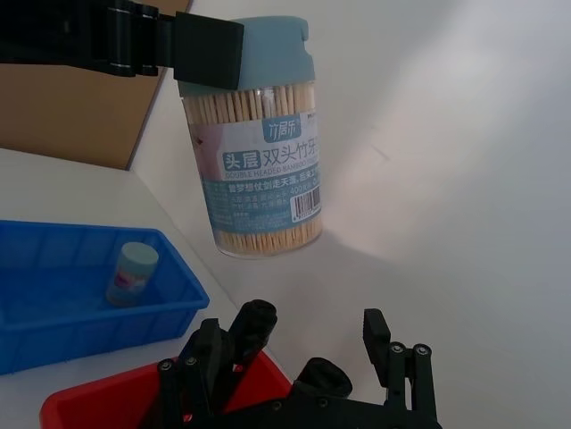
between pixel (173, 173) and pixel (204, 369) which is further from camera
=> As for pixel (173, 173) and pixel (204, 369), the farther away is pixel (173, 173).
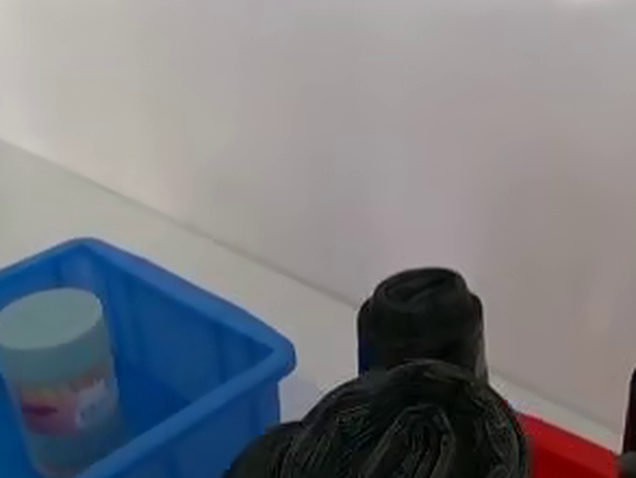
between pixel (142, 22) and pixel (424, 151) which is further from camera
=> As for pixel (142, 22) and pixel (424, 151), the farther away is pixel (142, 22).
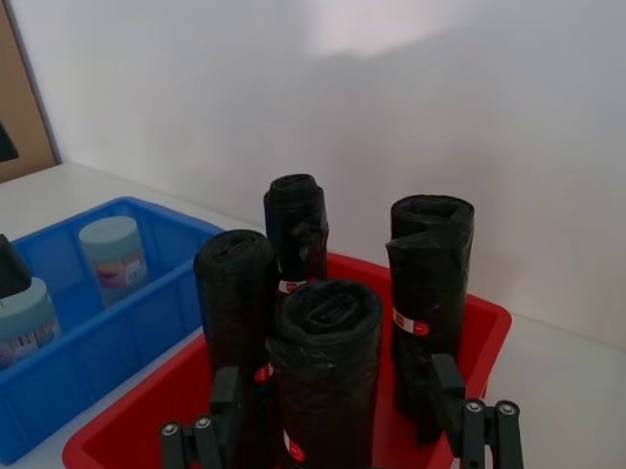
between pixel (68, 45) and pixel (177, 240) which is further from camera
=> As for pixel (68, 45) and pixel (177, 240), the farther away is pixel (68, 45).
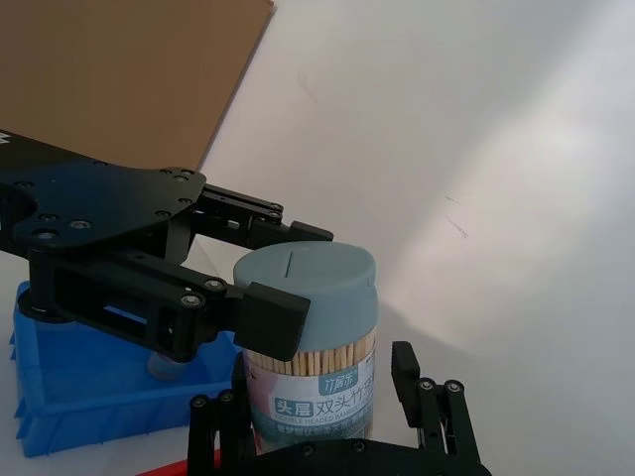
between pixel (459, 438) and pixel (556, 21) which is further from camera
=> As for pixel (459, 438) and pixel (556, 21), the farther away is pixel (556, 21).
